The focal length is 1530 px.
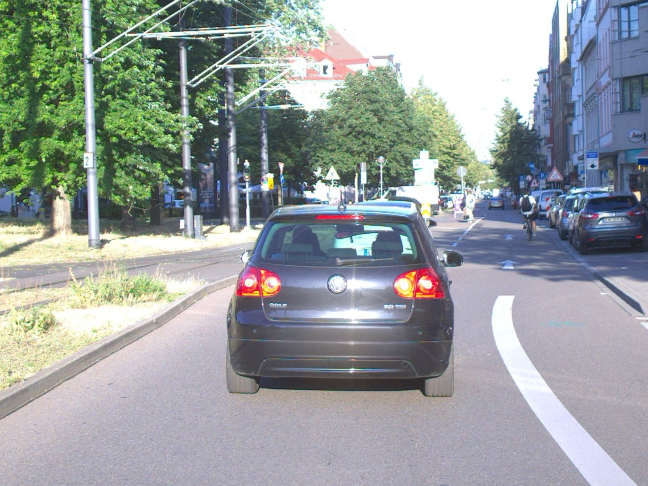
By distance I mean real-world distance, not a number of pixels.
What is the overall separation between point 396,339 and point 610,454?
1.92 meters

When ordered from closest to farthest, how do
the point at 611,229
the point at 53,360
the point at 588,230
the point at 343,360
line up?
the point at 343,360 < the point at 53,360 < the point at 611,229 < the point at 588,230

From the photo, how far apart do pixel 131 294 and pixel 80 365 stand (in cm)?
788

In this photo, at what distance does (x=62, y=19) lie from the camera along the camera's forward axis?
4314 cm

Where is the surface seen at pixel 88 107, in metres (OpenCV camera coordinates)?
(-6.78, -3.88, 43.86)

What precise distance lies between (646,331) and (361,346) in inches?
283

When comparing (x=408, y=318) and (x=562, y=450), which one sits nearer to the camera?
(x=562, y=450)

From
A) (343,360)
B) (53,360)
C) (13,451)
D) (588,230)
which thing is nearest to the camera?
(13,451)

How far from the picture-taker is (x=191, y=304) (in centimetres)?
1993

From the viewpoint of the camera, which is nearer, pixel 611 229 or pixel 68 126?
pixel 611 229

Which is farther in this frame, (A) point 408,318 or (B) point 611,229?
(B) point 611,229

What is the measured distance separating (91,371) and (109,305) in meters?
6.73

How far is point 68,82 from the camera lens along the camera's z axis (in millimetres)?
43586

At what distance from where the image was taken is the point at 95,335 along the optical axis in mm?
15581

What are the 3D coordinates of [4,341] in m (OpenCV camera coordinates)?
(-3.11, 0.95, 14.87)

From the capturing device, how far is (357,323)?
11.4m

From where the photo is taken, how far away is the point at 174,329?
16908mm

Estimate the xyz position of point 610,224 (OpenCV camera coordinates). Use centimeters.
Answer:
(728, -46, 3889)

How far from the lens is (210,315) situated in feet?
62.3

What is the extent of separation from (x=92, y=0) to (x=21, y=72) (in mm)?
2829

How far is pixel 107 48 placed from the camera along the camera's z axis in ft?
140

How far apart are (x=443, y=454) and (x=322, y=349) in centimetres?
192

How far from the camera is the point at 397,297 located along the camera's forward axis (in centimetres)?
1069
